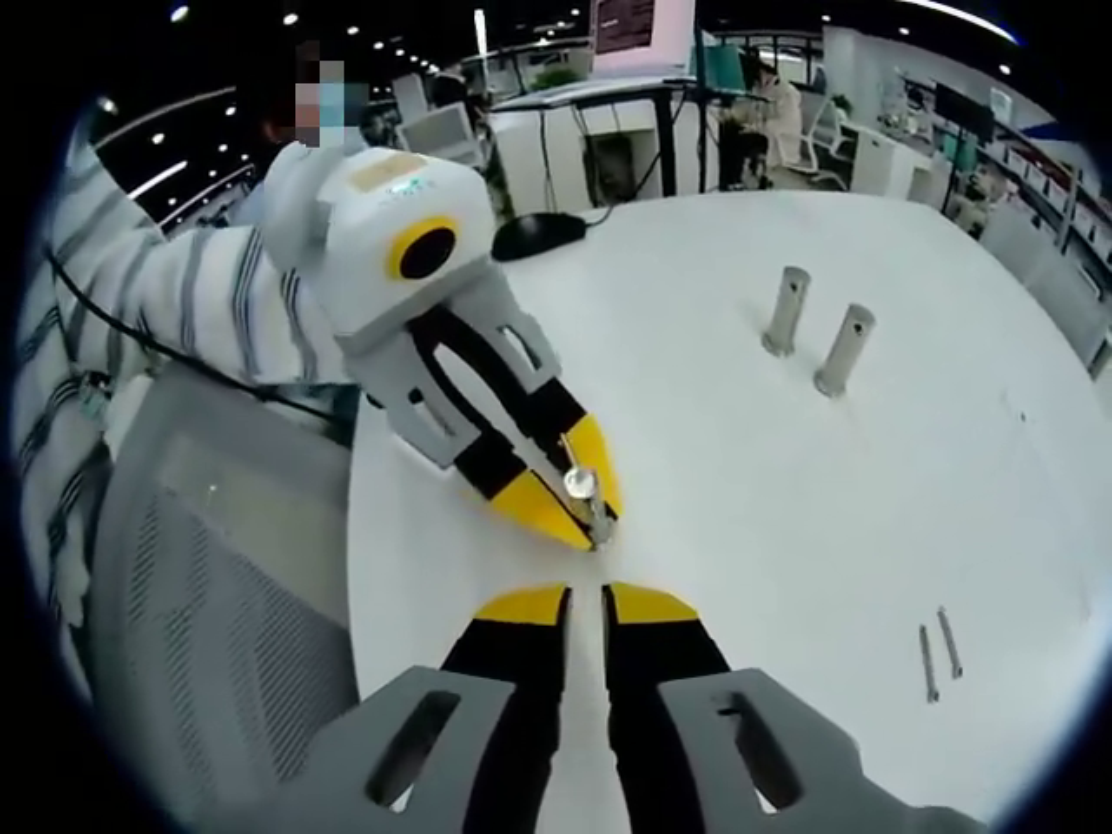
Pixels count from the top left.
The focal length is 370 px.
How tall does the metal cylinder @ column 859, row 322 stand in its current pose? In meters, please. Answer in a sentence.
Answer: In this pose, the height of the metal cylinder @ column 859, row 322 is 0.064 metres.
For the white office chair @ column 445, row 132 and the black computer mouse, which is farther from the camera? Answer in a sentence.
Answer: Of the white office chair @ column 445, row 132 and the black computer mouse, the camera is farther from the white office chair.
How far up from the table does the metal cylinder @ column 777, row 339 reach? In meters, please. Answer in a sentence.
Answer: As it sits, the metal cylinder @ column 777, row 339 is 0.063 metres tall.
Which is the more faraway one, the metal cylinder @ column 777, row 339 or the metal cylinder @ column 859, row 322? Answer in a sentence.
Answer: Of the metal cylinder @ column 777, row 339 and the metal cylinder @ column 859, row 322, the one farther from the camera is the metal cylinder @ column 777, row 339.
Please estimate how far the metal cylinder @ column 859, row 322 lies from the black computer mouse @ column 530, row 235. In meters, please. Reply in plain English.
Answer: Straight-line distance, the metal cylinder @ column 859, row 322 to the black computer mouse @ column 530, row 235: 0.325 metres.
